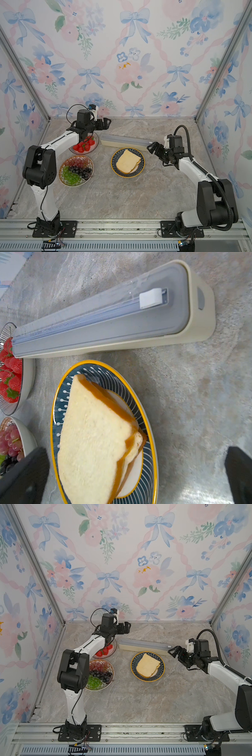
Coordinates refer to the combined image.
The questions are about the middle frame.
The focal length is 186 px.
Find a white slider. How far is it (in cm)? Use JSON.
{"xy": [151, 298], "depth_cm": 14.4}
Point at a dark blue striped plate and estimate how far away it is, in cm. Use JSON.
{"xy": [147, 484], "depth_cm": 19.2}
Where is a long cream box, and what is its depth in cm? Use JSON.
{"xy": [105, 322], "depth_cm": 19.1}
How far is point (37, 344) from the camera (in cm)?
28.9
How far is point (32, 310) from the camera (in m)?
0.454
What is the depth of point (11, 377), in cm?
41.9
